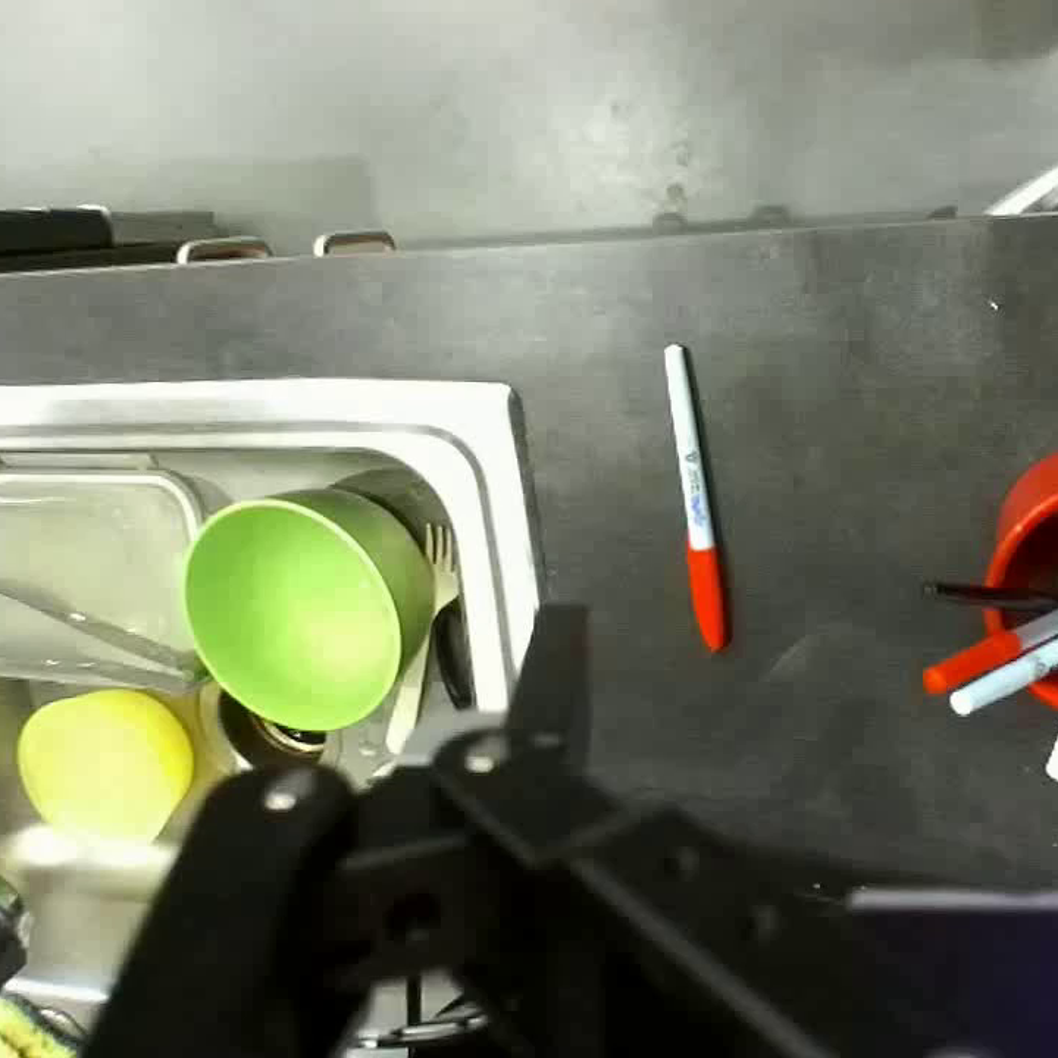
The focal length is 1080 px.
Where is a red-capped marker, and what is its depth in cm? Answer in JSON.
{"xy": [695, 484], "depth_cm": 48.4}
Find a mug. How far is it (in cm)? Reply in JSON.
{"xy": [1041, 494], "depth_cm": 39.4}
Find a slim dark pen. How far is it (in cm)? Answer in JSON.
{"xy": [961, 591], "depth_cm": 41.8}
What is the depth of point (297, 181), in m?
1.435
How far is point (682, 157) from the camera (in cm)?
129.8
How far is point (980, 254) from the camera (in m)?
0.432
